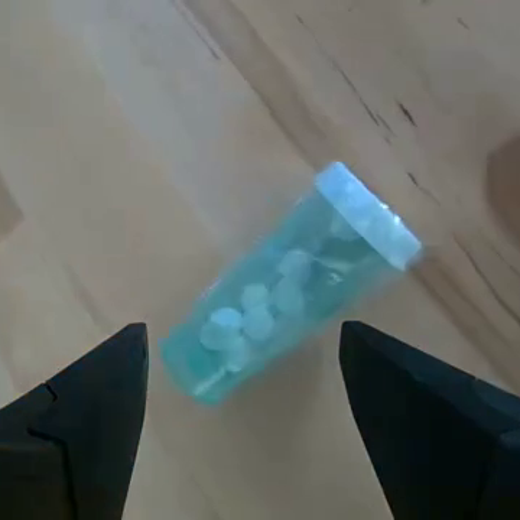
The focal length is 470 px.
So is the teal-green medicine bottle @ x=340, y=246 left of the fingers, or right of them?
Right.
